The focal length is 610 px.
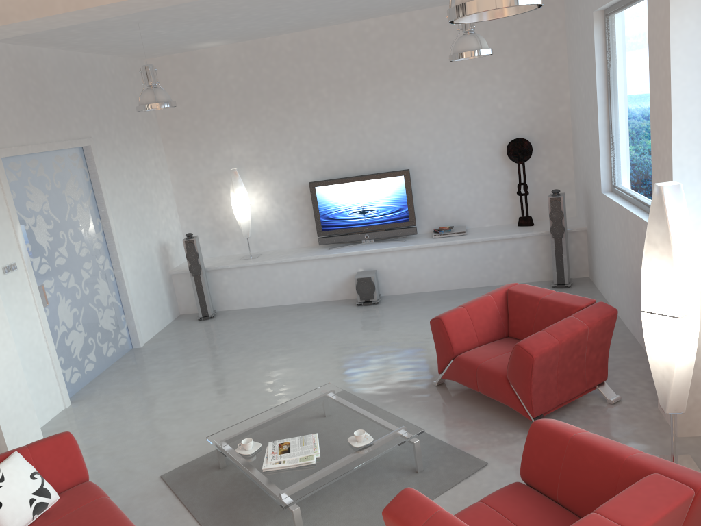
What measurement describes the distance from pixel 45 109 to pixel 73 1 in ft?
8.58

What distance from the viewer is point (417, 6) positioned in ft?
24.0

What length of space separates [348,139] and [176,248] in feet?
9.52

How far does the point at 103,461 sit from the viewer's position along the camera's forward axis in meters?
4.88

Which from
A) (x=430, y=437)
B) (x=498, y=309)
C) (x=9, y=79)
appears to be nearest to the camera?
(x=430, y=437)

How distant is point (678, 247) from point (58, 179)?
5.83 metres

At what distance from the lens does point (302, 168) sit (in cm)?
837

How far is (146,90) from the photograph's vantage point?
5.78 metres

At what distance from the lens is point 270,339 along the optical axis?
707 centimetres

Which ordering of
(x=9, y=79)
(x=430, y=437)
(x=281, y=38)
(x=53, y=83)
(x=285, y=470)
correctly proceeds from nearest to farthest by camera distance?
(x=285, y=470)
(x=430, y=437)
(x=9, y=79)
(x=53, y=83)
(x=281, y=38)

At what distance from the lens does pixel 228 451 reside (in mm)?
4177

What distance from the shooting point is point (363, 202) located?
8.11 meters

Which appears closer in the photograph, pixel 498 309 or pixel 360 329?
pixel 498 309

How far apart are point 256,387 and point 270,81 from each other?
429cm

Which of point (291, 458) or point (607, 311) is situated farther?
point (607, 311)

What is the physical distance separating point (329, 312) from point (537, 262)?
268cm

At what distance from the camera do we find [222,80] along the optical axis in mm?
8221

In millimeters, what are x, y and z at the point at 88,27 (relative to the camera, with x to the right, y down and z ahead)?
(-2396, -2158, 5554)

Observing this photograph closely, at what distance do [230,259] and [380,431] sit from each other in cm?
500

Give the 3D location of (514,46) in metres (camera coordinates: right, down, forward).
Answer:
(2.04, -2.68, 7.54)

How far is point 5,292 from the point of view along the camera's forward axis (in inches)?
213

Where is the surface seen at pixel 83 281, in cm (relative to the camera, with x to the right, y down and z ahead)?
(-293, 21, 666)

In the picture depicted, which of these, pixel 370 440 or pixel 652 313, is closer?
pixel 652 313
